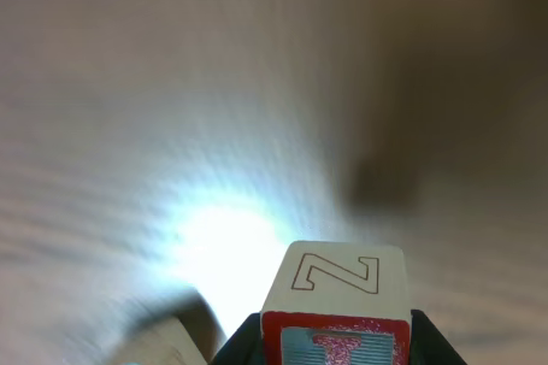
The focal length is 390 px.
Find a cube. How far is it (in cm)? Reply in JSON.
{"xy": [336, 308], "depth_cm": 7.6}
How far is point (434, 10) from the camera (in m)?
0.128
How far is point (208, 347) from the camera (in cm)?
16.4
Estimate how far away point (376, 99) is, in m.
0.136
